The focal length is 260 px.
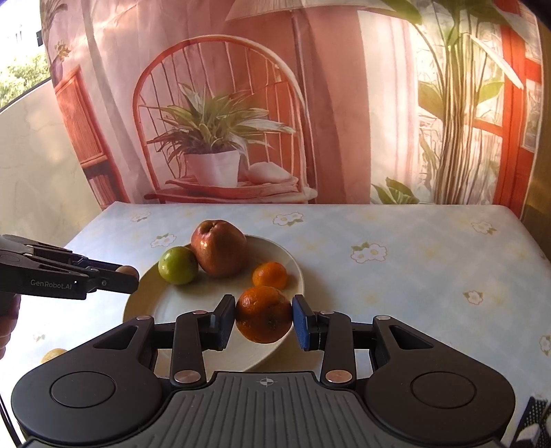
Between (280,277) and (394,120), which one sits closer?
(280,277)

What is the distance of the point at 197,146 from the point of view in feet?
1.73

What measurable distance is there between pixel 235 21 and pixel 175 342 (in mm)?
488

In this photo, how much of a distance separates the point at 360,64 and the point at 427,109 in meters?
0.14

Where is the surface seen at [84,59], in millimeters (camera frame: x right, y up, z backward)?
(-464, 470, -415)

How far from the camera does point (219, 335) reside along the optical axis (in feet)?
0.31

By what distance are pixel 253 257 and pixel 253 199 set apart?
278 mm

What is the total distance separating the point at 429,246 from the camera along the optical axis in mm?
281

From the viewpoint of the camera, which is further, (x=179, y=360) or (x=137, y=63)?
(x=137, y=63)

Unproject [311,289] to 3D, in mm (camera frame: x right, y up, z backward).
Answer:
(51, -52, -270)

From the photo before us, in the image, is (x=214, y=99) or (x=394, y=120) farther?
(x=214, y=99)

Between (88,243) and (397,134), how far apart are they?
65.1 cm

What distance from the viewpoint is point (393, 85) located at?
13.41 inches

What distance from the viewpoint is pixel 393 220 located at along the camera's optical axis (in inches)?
13.37

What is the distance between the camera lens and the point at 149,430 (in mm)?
38

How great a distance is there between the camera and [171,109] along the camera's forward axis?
48.3 cm

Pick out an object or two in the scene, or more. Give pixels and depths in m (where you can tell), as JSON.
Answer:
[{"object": "small orange", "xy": [270, 275], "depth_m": 0.249}, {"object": "red apple", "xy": [219, 248], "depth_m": 0.273}, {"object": "green apple", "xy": [177, 265], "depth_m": 0.283}, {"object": "cream plate", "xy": [165, 303], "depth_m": 0.283}, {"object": "yellowish fruit", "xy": [53, 354]}]

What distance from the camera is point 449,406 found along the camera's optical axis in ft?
0.12
